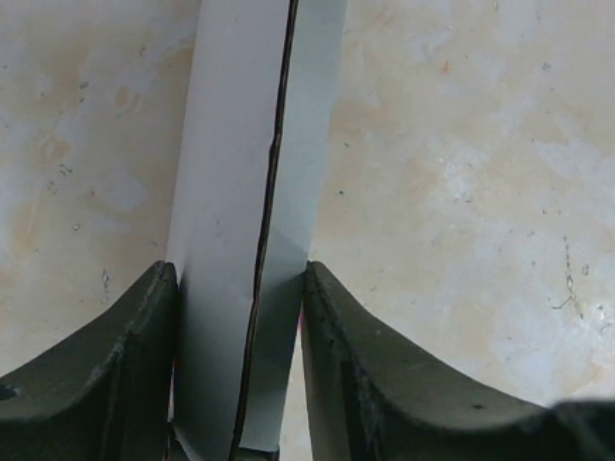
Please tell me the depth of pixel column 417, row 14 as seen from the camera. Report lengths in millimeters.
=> That's 218 millimeters.
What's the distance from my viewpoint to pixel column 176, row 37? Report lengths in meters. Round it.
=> Pixel column 176, row 37 sits about 0.20 meters away.
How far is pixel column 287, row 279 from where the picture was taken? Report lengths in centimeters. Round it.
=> That's 13 centimeters.
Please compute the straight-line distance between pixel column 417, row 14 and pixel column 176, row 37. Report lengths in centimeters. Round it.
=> My estimate is 9 centimeters.
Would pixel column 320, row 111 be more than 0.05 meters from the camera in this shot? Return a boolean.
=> true
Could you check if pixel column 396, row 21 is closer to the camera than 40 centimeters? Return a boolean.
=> true
